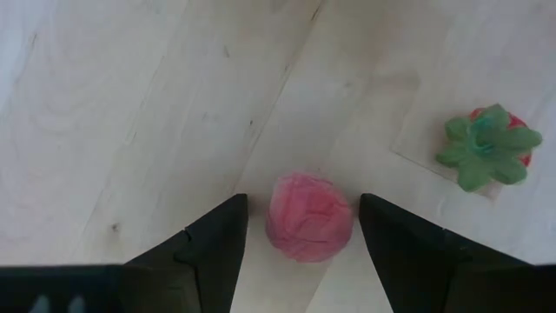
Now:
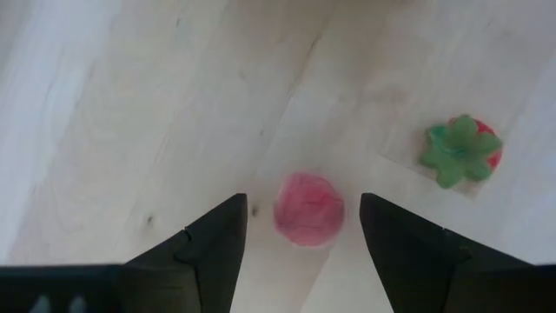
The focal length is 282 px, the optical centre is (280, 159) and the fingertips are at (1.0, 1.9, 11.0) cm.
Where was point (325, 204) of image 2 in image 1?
[328, 214]
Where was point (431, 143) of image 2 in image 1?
[451, 138]
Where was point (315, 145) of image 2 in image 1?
[314, 139]
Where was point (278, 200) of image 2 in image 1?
[272, 207]
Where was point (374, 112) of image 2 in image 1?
[384, 98]
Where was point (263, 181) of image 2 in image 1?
[252, 184]
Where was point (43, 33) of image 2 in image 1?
out of view
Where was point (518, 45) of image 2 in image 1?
out of view
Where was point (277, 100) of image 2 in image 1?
[267, 81]
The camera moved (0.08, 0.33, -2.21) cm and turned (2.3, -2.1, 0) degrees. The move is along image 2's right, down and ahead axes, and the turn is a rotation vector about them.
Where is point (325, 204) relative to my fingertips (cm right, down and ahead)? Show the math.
Match in image 1: (328, 214)
Lens distortion: small
With the camera's turn undone = (328, 214) rotated by (-2.3, 2.1, 0) degrees = (339, 226)
Shift in y = 226 - 204 = 22 px
Pixels from centre = 226 - 159 = 67 px
Depth = (focal length * move down - pixels from centre * move ahead) / shift = (282 * 0.33 - 67 * (-2.21)) / 22 = (93.06 - (-148.07)) / 22 = 241.13 / 22 = 11.0 cm
Right of the camera = (x - centre x) * depth / focal length = (325 - 280) * 11.0 / 282 = 1.8 cm
Down from the camera = (y - centre y) * depth / focal length = (204 - 159) * 11.0 / 282 = 1.8 cm
Offset = (right, down, depth) - fingertips = (1.8, 1.8, 11.0) - (1.0, 1.9, 11.0) = (0.8, -0.1, 0.0) cm
Would the fingertips close on that exact spot? yes
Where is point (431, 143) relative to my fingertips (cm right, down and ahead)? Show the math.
Match in image 1: (451, 138)
Lens distortion: small
With the camera's turn undone = (451, 138) rotated by (-2.3, 2.1, 0) degrees = (465, 149)
Shift in x = 465 - 431 = 34 px
Pixels from centre = 465 - 280 = 185 px
Depth = (focal length * move right - pixels from centre * move ahead) / shift = (282 * 0.08 - 185 * (-2.21)) / 34 = (22.56 - (-408.85)) / 34 = 431.41 / 34 = 12.7 cm
Right of the camera = (x - centre x) * depth / focal length = (431 - 280) * 12.7 / 282 = 6.8 cm
Down from the camera = (y - centre y) * depth / focal length = (143 - 159) * 12.7 / 282 = -0.7 cm
Offset = (right, down, depth) - fingertips = (6.8, -0.7, 12.7) - (1.0, 1.9, 11.0) = (5.8, -2.6, 1.7) cm
Would the fingertips close on that exact spot? no
